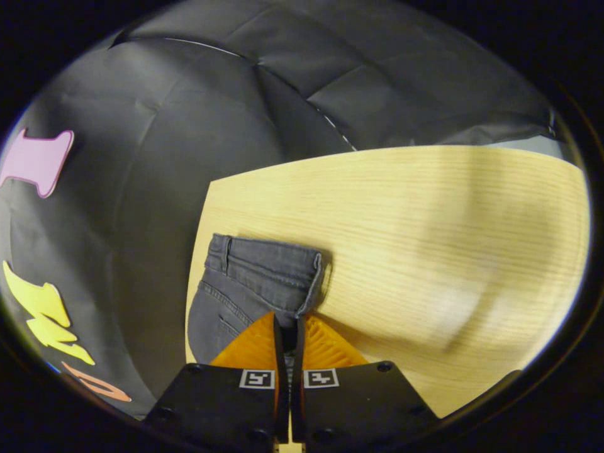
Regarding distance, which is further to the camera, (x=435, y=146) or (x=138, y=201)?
(x=138, y=201)

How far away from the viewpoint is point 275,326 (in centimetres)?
11.5

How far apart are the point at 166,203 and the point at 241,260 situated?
1.126 ft

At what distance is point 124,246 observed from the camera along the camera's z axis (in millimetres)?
311

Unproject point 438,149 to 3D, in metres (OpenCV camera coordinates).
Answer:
(0.083, -0.053, 0.093)

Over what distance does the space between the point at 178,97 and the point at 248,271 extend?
20.27 inches

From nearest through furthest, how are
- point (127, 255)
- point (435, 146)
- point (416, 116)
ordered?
point (435, 146)
point (127, 255)
point (416, 116)

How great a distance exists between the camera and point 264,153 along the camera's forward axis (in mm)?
501

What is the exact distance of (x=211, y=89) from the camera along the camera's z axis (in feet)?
1.208

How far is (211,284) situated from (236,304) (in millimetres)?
58

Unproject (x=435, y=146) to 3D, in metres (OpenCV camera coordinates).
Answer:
(0.082, -0.055, 0.094)

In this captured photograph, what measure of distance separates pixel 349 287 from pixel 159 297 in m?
0.476

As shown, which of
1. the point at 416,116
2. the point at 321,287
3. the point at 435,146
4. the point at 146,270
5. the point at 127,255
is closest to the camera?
the point at 435,146

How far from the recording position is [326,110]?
602mm

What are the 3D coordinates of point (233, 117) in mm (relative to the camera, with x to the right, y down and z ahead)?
(-170, -322, 431)

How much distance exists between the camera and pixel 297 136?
0.570 metres

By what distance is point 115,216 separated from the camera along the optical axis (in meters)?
0.294

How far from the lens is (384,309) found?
0.100 m

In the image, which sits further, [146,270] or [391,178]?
[146,270]

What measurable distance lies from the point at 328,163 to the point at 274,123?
1.450 feet

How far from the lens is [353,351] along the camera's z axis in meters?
0.084

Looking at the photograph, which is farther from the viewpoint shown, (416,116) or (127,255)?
(416,116)

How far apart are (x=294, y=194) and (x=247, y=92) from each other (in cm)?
47.6
